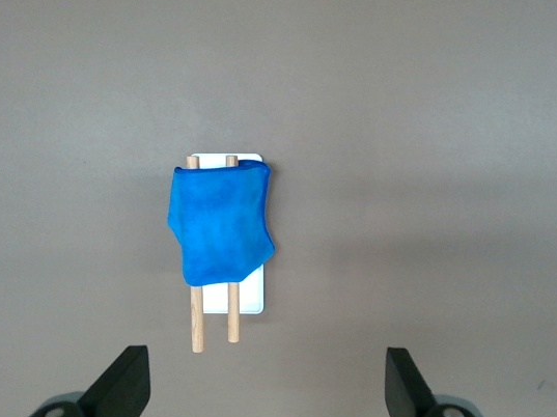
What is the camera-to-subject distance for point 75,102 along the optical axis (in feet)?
1.94

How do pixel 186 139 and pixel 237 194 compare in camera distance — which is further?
pixel 186 139

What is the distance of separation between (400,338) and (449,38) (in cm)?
45.1

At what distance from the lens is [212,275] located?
48.3 cm

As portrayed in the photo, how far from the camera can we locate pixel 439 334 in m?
0.61

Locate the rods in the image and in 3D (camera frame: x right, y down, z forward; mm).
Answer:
(197, 325), at (-99, 144, 494)

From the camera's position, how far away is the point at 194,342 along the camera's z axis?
0.49 m

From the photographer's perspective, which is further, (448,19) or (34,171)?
(34,171)

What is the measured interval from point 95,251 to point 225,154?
0.25 m

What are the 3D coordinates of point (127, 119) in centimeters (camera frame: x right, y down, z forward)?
(-21.9, -12.8, 59.3)

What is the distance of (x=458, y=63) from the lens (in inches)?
22.36

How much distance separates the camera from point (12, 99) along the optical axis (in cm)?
59.4

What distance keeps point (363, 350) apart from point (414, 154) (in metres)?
0.31

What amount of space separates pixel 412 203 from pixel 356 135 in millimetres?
132

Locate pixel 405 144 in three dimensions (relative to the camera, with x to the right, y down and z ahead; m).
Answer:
(0.185, -0.093, 0.583)

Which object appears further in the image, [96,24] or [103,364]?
[103,364]

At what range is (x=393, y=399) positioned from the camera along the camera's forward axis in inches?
5.50

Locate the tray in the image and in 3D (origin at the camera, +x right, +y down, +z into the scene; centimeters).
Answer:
[250,302], at (-4.2, 14.3, 61.0)

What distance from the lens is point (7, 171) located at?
0.61 m
